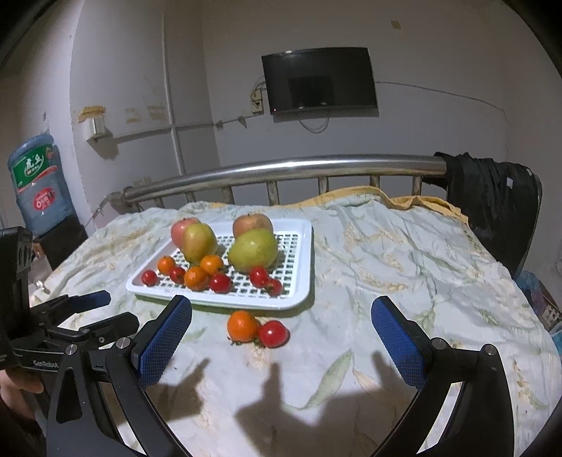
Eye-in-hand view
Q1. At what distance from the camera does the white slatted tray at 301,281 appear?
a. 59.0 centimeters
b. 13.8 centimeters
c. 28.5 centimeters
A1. c

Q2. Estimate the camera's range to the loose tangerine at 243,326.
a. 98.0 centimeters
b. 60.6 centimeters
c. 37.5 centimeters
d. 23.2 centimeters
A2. d

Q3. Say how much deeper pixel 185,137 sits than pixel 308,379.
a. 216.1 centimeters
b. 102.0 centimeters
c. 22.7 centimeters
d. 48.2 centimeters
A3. b

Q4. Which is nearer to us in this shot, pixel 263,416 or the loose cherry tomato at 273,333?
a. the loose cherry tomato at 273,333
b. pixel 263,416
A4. b

